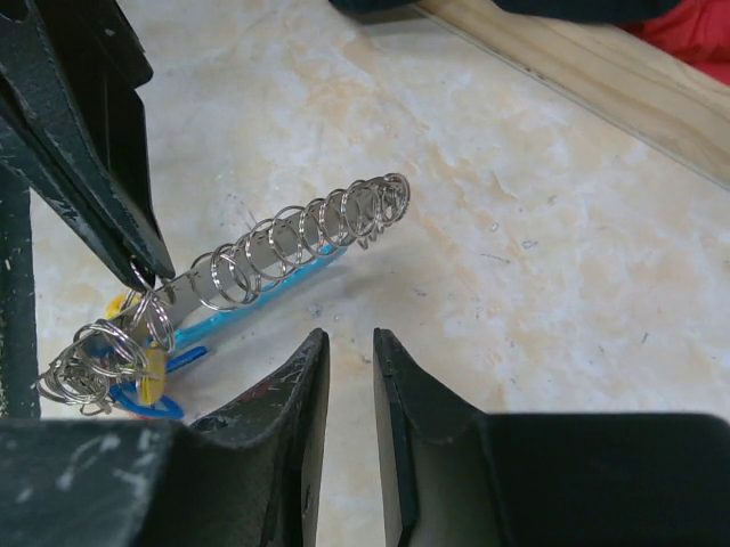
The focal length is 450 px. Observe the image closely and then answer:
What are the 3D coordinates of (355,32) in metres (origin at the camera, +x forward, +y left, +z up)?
(0.338, 0.007, 0.187)

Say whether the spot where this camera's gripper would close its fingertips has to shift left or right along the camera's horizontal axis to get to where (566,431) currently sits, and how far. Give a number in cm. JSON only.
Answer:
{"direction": "right", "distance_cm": 1.9}

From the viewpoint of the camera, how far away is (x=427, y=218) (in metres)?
0.29

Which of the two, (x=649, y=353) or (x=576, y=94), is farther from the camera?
(x=576, y=94)

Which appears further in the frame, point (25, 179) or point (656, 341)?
point (656, 341)

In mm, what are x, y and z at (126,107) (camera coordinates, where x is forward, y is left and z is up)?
(161, 87, 62)

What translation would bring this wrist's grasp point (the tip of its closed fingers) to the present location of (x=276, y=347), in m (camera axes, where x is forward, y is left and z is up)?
(0.117, 0.049, -0.021)

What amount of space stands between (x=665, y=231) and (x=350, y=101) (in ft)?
0.77

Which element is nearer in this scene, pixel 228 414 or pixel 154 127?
pixel 228 414

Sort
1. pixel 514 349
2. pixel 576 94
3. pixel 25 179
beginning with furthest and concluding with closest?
pixel 576 94 > pixel 514 349 > pixel 25 179

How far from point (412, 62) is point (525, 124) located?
9.6 cm

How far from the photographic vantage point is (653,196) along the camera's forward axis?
0.31 m

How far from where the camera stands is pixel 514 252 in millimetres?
290

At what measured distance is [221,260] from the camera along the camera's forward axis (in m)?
0.17

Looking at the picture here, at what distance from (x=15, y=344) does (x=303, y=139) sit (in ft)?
0.74

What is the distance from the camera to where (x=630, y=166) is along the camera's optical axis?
0.31 metres

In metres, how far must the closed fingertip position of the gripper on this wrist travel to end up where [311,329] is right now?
0.12

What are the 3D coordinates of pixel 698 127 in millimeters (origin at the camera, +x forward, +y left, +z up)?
(288, -217, 98)

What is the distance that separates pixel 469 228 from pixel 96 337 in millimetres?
219

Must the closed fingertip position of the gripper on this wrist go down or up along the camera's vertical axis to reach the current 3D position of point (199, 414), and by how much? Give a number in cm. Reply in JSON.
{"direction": "down", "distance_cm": 5.8}

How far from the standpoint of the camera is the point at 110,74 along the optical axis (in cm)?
15.3

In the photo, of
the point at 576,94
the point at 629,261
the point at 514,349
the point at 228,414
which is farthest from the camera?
the point at 576,94

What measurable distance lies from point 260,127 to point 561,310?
23.5cm

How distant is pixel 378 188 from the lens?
0.19 metres

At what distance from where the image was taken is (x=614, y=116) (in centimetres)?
31.7

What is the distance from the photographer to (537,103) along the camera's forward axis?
1.069 feet
